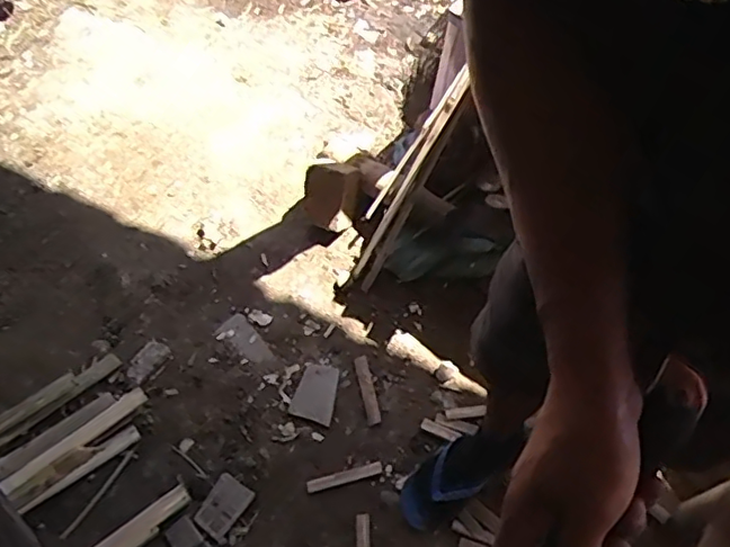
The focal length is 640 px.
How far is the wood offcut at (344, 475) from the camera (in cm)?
117.8
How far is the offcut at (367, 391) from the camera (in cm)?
126.0
